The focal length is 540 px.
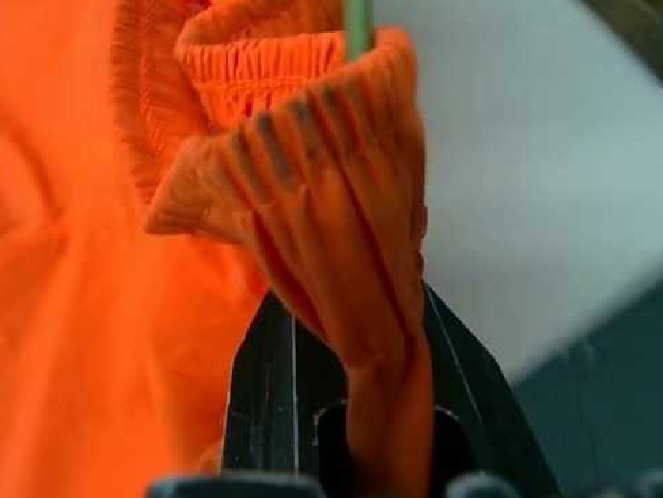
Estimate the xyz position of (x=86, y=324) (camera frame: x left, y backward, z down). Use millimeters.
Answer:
(92, -198, 28)

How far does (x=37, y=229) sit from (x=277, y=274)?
0.630 feet

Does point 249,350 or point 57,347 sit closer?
point 249,350

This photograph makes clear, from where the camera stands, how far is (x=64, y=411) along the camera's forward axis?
189mm

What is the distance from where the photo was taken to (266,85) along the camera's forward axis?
8.7 cm

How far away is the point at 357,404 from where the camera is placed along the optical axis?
0.061 meters

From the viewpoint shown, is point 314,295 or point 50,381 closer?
point 314,295

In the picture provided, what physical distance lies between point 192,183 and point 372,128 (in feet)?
0.078

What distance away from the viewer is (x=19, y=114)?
22.7 centimetres

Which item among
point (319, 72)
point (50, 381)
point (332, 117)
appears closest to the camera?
point (332, 117)

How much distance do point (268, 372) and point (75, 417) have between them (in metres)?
0.158

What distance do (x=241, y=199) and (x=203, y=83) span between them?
0.142ft

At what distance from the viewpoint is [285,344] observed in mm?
64

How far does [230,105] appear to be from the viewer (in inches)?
3.57

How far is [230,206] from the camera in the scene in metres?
0.061

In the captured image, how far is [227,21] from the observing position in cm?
9.5

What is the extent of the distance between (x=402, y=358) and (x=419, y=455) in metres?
0.011

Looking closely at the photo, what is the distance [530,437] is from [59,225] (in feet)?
0.681

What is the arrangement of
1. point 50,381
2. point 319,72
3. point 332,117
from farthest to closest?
1. point 50,381
2. point 319,72
3. point 332,117

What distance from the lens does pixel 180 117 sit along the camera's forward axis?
0.106 metres

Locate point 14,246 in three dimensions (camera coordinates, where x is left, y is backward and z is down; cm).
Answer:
(13.0, -21.2, -0.1)

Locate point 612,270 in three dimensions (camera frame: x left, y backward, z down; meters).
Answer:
(-0.129, -0.254, 0.010)

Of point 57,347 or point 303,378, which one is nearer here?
point 303,378
